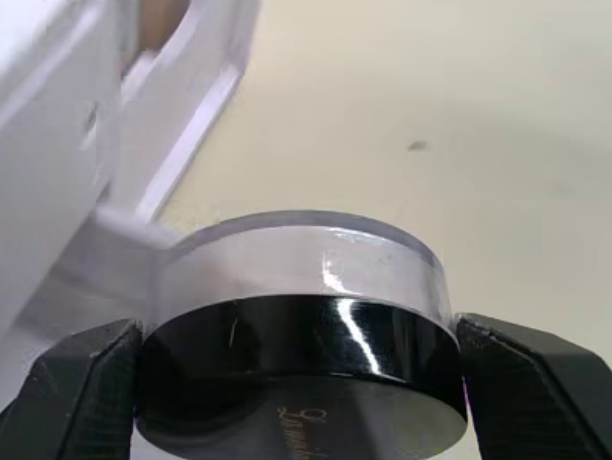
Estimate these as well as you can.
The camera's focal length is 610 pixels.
Distance from the compact located at (299, 369) to point (499, 383)? Reply in plain English.
=> They're about 28 millimeters apart.
Distance from point (121, 437) to point (79, 186)? Reply in plain English.
=> They're about 58 millimeters apart.
Distance from point (96, 383) to point (340, 403)? Reply in plain English.
=> They're about 33 millimeters apart.
Distance from point (90, 143) to point (8, 130)? Reply in plain English.
=> They're about 32 millimeters apart.
How far off is the compact located at (299, 369) from whoever took this picture? Reply in plain English.
=> 77 millimeters or so.
Point (90, 143) is how far from the camera? Reply in plain English.
=> Estimated at 117 millimeters.
What's the distance to point (121, 437) from the camera position? Reply in plain English.
=> I'd estimate 79 millimeters.
Estimate the distance between the camera and point (340, 403). Reply in plain English.
=> 83 millimeters.
